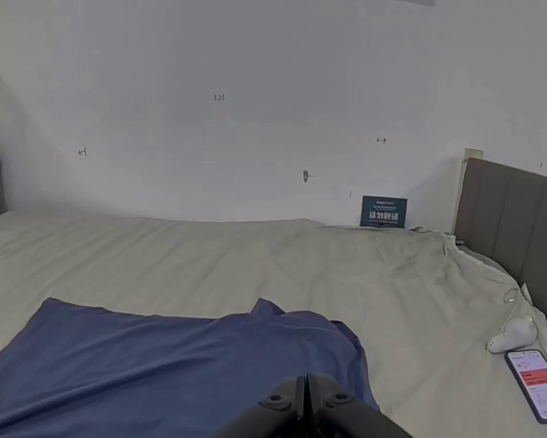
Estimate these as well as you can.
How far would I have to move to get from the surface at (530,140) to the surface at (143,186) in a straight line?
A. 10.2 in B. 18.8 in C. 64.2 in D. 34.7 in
C
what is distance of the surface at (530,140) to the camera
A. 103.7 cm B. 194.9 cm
A
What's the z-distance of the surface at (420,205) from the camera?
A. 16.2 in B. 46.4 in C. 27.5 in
B
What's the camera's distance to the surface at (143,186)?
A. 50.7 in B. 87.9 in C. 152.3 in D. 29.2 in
A
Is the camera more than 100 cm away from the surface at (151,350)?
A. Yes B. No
B
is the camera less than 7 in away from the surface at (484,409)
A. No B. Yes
A
